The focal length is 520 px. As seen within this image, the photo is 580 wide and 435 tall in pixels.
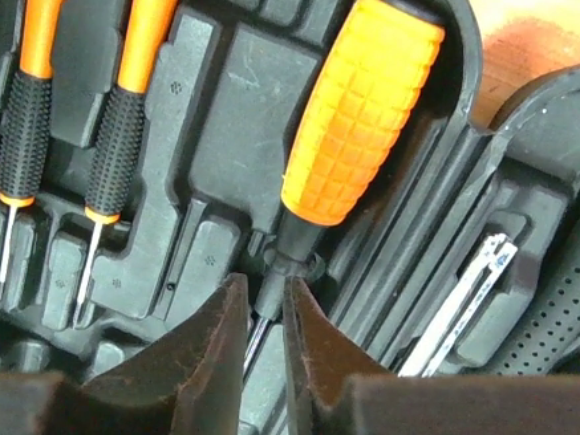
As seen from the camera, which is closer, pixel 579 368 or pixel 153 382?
pixel 153 382

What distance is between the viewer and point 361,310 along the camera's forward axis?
0.157 m

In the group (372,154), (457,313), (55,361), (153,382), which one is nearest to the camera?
(153,382)

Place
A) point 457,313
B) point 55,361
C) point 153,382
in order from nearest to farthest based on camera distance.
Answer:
point 153,382, point 457,313, point 55,361

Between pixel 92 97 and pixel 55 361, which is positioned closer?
pixel 92 97

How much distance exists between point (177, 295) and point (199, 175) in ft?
0.136

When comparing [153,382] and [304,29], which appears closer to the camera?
[153,382]

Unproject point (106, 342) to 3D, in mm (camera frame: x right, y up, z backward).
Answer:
(-70, -48, -197)

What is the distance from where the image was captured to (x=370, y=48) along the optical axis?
12.7cm

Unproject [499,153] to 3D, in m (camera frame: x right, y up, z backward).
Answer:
(0.055, 0.017, -0.136)

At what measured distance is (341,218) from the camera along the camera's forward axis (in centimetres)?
15.2

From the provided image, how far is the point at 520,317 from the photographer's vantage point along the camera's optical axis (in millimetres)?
166

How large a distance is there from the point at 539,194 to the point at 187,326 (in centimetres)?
10.6

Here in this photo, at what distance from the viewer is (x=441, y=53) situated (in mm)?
136

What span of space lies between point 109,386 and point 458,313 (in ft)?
0.382

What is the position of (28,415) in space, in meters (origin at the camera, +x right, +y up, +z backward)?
(-0.017, -0.013, -0.032)

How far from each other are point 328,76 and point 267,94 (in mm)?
26

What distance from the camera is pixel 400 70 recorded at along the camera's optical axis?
12.9 centimetres

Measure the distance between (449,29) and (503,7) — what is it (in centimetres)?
2.9

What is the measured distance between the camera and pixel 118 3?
0.467 feet

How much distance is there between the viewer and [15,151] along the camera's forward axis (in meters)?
0.161

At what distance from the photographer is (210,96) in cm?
15.1

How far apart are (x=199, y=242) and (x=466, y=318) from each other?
87 mm
